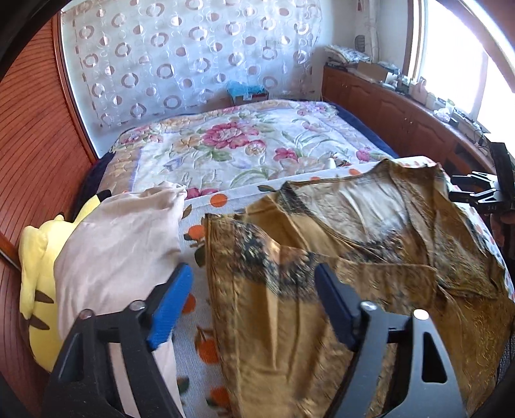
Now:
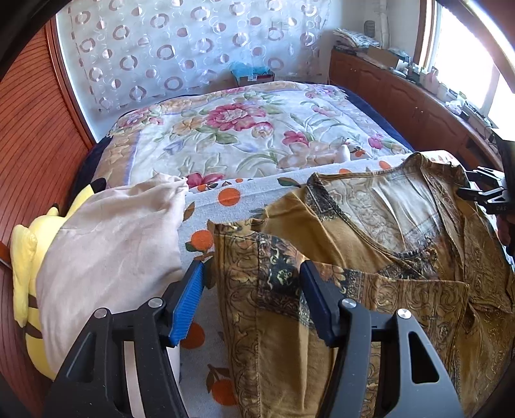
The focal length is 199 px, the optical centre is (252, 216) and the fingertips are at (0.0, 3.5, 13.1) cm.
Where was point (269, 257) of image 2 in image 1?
[243, 237]
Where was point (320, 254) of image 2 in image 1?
[288, 240]
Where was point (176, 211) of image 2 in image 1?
[177, 208]
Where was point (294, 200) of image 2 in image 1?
[269, 201]
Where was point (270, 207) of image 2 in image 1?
[249, 207]
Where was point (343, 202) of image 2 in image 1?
[311, 202]
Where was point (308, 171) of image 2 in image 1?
[283, 179]
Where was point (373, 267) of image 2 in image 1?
[335, 252]
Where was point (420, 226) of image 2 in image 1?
[386, 221]
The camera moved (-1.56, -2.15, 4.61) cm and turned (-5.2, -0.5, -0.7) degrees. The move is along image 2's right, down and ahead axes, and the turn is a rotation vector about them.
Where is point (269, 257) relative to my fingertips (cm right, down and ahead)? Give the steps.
Same point in image 1: (243, 237)
Lens distortion: small
Corrected for the turn = (243, 237) rotated by (5.2, 0.5, 0.7) degrees = (245, 219)
Disparity in y = 219 - 257 = -38 px
Pixels from centre = 219 - 216 = 3 px
Depth = (focal length * move down - pixels from centre * move ahead) / disparity = (199 * (-2.15) - 3 * 4.61) / (-38) = (-427.85 - 13.83) / (-38) = -441.68 / (-38) = 11.6 cm
Right of the camera = (x - centre x) * depth / focal length = (269 - 252) * 11.6 / 199 = 1.0 cm
Down from the camera = (y - centre y) * depth / focal length = (257 - 216) * 11.6 / 199 = 2.4 cm
Offset = (right, down, depth) - fingertips = (1.0, 2.4, 11.6) - (0.0, 3.5, 13.1) = (1.0, -1.1, -1.5) cm
Is that point where the fingertips would close? maybe
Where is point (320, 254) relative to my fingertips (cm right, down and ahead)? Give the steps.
Same point in image 1: (288, 240)
Lens distortion: small
Corrected for the turn = (288, 240) rotated by (5.2, 0.5, 0.7) degrees = (289, 222)
Disparity in y = 222 - 254 = -32 px
Pixels from centre = 222 - 216 = 6 px
Depth = (focal length * move down - pixels from centre * move ahead) / disparity = (199 * (-2.15) - 6 * 4.61) / (-32) = (-427.85 - 27.66) / (-32) = -455.51 / (-32) = 14.2 cm
Right of the camera: about 5.1 cm
Down from the camera: about 2.9 cm
Offset = (right, down, depth) - fingertips = (5.1, 2.9, 14.2) - (0.0, 3.5, 13.1) = (5.1, -0.6, 1.1) cm
Is that point where the fingertips would close? no
